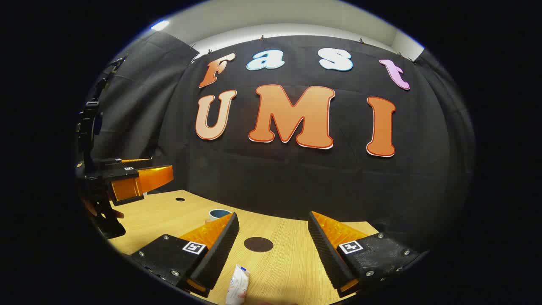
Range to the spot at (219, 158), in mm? 639 millimeters
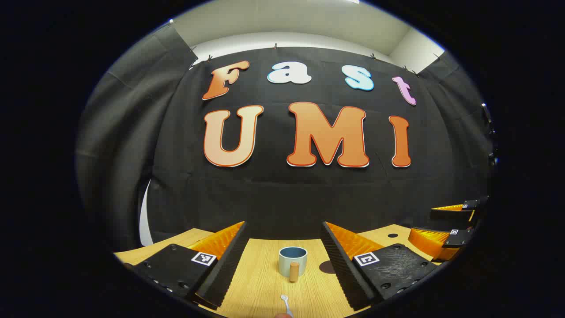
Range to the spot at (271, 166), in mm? 532 millimeters
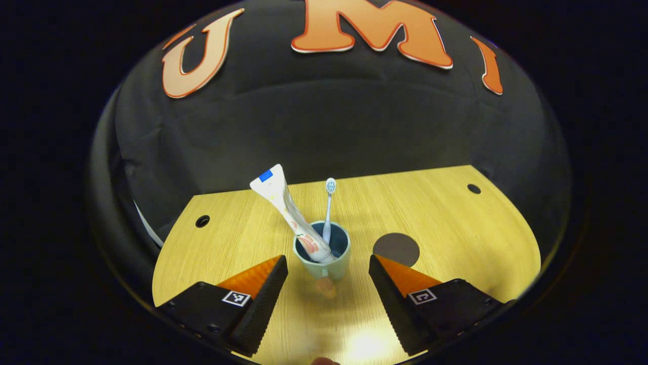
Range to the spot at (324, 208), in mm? 435 millimeters
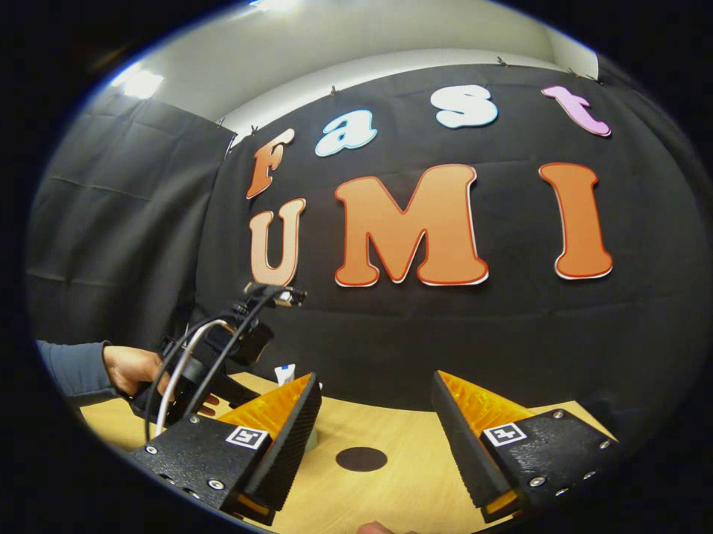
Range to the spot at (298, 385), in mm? 129 millimeters
